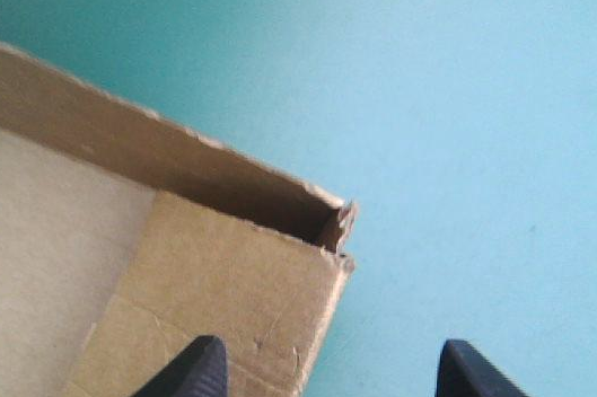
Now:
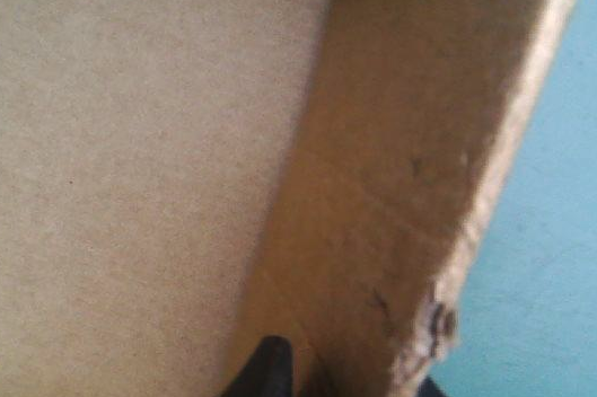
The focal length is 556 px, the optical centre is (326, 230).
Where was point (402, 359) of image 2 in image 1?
out of view
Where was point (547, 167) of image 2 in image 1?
[376, 346]
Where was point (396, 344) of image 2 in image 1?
out of view
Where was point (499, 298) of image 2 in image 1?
out of view
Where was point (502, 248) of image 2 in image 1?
out of view
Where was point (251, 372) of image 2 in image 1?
on the gripper
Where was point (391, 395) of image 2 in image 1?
out of view
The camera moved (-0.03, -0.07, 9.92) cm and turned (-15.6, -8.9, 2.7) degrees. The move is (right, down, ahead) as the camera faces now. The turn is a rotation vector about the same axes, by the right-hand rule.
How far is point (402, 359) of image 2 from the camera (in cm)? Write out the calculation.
Match in image 1: out of view, so can't triangulate
Depth by eye ≈ 8.2 cm
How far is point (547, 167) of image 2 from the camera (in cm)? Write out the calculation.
Match in image 1: (376, 346)
Lens distortion: small
Corrected for the turn = (376, 346) rotated by (15.6, 8.9, -2.7) degrees = (466, 189)
Parallax in x = 466 - 547 = -81 px
Pixels from centre = 466 - 326 = 140 px
Depth = (focal length · move right - pixels from centre · move ahead) / parallax = (556 · (-0.03) - 140 · 9.92) / (-81) = (-16.68 - 1388.8) / (-81) = -1405.48 / (-81) = 17.4 cm
